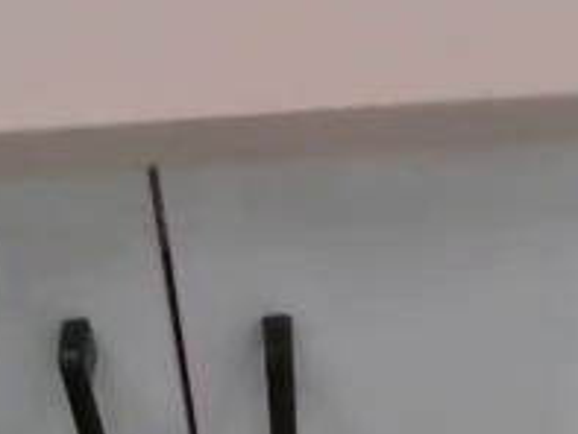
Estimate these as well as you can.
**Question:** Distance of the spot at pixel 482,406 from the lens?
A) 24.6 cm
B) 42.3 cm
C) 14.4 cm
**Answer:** B) 42.3 cm

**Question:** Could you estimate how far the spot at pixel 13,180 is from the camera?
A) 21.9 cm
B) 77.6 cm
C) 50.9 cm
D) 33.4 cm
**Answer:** D) 33.4 cm

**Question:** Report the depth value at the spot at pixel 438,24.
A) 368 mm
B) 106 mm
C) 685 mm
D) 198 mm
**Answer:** A) 368 mm

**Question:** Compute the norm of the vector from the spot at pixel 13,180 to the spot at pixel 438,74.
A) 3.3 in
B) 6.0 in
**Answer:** B) 6.0 in

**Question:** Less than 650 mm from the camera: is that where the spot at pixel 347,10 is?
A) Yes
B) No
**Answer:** A) Yes

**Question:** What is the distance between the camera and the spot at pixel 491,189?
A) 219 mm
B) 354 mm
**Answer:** B) 354 mm

